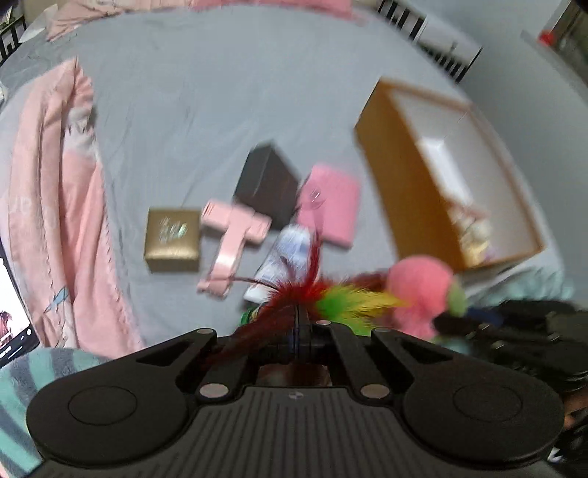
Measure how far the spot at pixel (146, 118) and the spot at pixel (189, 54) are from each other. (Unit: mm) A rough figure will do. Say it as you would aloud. two hundred thirty-six millimetres
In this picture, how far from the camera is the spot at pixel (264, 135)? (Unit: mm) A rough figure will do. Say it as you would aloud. four hundred nine millimetres
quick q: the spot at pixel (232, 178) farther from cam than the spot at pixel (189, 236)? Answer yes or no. yes
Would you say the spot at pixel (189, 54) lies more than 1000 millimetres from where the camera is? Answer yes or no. no
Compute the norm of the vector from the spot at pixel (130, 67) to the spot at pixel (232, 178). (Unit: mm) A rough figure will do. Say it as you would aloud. four hundred eighteen millimetres
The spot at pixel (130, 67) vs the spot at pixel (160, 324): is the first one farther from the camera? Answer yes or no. yes
